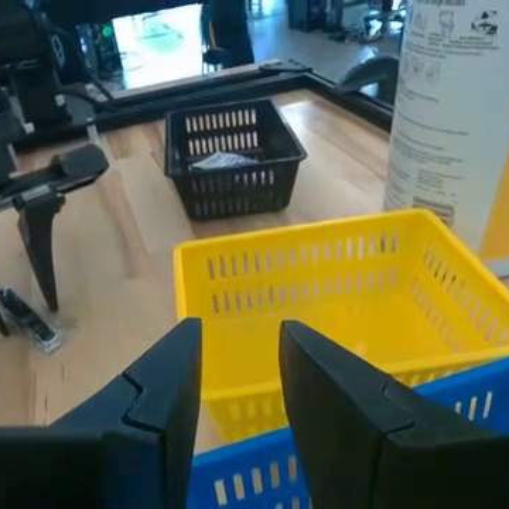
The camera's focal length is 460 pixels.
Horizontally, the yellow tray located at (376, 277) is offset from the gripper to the right.
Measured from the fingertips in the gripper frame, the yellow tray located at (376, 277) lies 3.8 inches to the right, 2.3 inches down and 6.7 inches forward.
